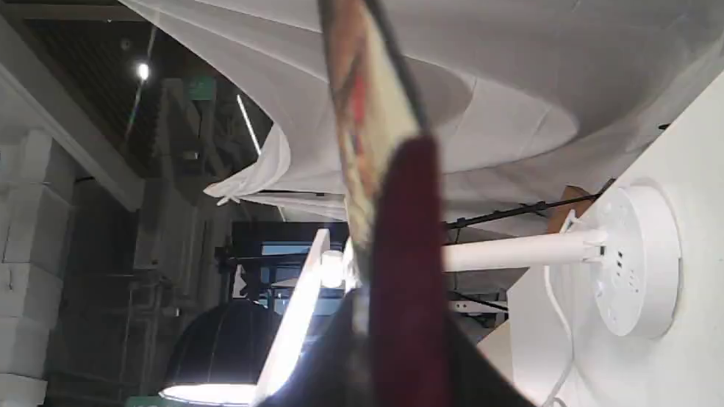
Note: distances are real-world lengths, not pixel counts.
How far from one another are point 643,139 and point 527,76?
0.615m

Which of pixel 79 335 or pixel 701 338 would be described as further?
pixel 79 335

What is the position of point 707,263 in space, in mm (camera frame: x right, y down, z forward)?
(281, 49, 534)

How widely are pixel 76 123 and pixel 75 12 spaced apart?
1085 mm

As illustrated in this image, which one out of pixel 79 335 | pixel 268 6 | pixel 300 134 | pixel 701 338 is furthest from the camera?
pixel 79 335

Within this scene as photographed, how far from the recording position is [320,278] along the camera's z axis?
60.6cm

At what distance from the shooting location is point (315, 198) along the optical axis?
2937mm

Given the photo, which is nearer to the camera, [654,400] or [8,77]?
[654,400]

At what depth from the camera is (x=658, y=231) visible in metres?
0.588

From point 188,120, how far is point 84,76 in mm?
1638

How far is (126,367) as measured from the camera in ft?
17.320

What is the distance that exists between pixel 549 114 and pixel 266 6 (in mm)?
1005

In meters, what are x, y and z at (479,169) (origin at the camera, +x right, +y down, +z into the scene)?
(0.461, -0.134, 2.573)

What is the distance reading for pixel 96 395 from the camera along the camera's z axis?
4935mm

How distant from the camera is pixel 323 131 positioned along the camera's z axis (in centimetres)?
234.4

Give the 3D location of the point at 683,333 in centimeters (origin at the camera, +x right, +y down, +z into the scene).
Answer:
(28.0, 11.3, 57.6)

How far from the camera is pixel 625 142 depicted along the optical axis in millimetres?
2336

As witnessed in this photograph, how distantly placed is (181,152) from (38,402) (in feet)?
8.316

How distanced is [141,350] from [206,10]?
4.172m

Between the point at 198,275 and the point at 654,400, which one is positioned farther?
the point at 198,275

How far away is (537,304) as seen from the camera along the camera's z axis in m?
1.056

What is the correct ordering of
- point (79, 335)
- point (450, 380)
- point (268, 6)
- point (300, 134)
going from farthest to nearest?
point (79, 335), point (300, 134), point (268, 6), point (450, 380)

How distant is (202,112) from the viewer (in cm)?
612.6
